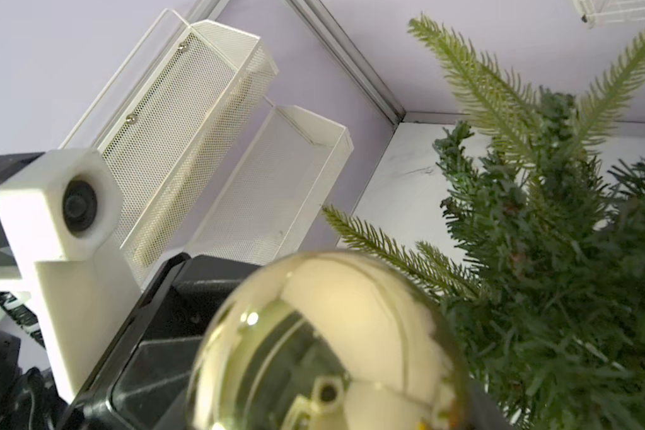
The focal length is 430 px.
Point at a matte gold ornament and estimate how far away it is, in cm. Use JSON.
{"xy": [328, 393], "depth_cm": 6.6}
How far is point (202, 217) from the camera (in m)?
0.626
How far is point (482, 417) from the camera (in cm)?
7.1
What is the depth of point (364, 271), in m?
0.080
